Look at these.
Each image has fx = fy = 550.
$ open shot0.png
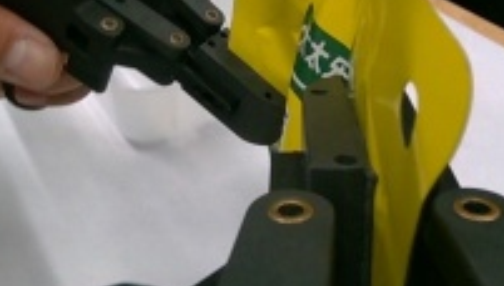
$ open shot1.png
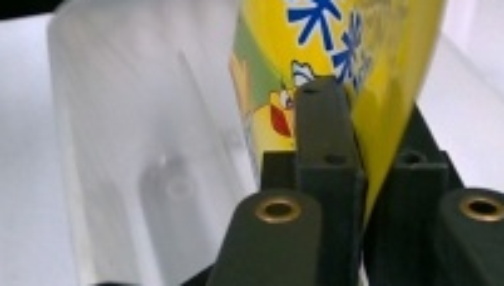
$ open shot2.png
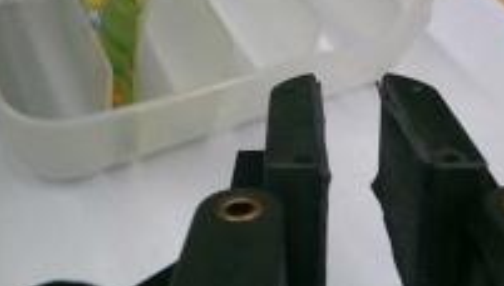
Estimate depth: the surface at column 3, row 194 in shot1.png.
~250 millimetres
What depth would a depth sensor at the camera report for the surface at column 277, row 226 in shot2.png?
~65 millimetres
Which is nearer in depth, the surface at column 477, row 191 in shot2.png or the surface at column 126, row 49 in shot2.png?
the surface at column 477, row 191 in shot2.png
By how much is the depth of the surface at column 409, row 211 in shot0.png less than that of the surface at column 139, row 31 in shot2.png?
121 millimetres
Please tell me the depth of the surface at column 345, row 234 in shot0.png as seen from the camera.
~77 millimetres
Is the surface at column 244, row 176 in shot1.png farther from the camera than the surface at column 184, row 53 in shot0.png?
yes
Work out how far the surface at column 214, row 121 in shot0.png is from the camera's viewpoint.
~399 millimetres
